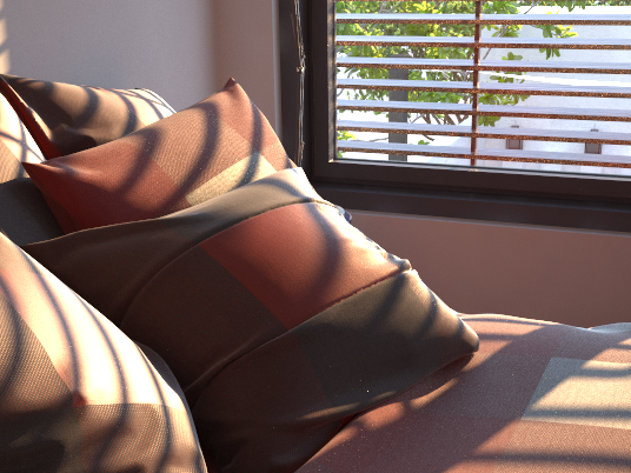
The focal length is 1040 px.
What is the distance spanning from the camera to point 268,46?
132 inches

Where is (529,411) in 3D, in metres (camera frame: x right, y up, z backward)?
(0.35, -0.29, -1.71)

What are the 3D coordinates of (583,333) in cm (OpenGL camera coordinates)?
(53, -19, -208)

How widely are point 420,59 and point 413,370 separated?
5.76 ft

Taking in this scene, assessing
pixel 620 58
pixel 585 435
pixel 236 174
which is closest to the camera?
pixel 585 435

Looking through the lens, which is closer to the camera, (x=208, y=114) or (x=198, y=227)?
(x=198, y=227)

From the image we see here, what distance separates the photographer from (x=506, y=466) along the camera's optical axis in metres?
1.52

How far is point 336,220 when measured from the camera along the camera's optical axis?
75.5 inches

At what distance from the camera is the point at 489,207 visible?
3262 mm

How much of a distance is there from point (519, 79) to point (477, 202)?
1.30ft

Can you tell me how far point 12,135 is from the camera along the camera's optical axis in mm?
1996

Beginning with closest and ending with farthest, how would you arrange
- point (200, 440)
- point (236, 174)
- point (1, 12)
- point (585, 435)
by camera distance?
point (585, 435), point (200, 440), point (236, 174), point (1, 12)

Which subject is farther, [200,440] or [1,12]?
[1,12]

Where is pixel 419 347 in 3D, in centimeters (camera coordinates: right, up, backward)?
(18, -19, -179)

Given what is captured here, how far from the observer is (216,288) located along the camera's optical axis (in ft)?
5.58

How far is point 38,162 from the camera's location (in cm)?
202

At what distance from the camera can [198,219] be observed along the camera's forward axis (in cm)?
183

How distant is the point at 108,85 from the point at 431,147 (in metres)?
1.11

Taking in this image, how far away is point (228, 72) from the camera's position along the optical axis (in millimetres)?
3424

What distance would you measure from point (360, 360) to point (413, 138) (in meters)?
1.82

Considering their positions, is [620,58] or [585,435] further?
[620,58]

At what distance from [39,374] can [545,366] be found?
38.1 inches

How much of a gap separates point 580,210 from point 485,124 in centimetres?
41
